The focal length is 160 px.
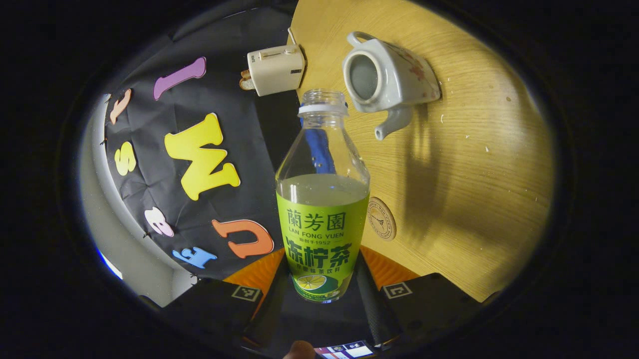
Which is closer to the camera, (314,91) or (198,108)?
(314,91)

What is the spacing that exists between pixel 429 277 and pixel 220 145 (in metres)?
0.743

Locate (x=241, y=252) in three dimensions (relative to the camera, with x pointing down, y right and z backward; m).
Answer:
(0.439, -0.436, -0.741)

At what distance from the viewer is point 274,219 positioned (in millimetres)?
706

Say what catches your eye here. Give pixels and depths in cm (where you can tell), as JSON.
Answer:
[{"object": "bottle", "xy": [322, 209], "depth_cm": 7.9}, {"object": "teapot", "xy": [387, 75]}]

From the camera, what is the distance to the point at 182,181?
551 millimetres

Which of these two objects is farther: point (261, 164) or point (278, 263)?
point (261, 164)

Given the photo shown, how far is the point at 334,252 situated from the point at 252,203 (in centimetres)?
65.8

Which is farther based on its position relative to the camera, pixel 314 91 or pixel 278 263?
pixel 278 263

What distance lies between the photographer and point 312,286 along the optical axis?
10.1 cm

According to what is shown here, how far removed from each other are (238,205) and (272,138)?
37.2 centimetres

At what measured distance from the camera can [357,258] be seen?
11.9 cm

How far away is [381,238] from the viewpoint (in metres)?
0.303

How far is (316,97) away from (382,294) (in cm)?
13.4

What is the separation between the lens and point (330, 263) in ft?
0.302

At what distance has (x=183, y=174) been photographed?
21.28 inches

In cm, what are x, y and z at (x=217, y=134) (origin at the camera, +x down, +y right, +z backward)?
(-23.0, -42.6, -54.1)

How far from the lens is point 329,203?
0.257 ft
